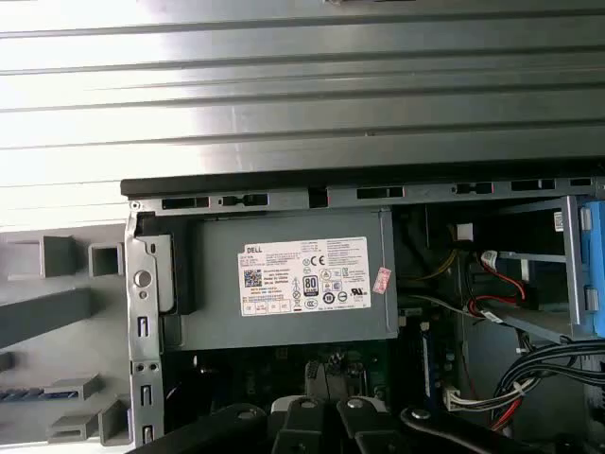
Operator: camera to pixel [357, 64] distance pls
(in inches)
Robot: 15.2
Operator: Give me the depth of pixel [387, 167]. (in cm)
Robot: 21.5
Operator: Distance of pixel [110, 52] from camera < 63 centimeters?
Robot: Yes.
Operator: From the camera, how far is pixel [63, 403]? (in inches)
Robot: 14.3
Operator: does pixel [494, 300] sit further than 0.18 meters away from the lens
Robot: Yes.
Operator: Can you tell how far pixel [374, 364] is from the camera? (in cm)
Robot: 36.2
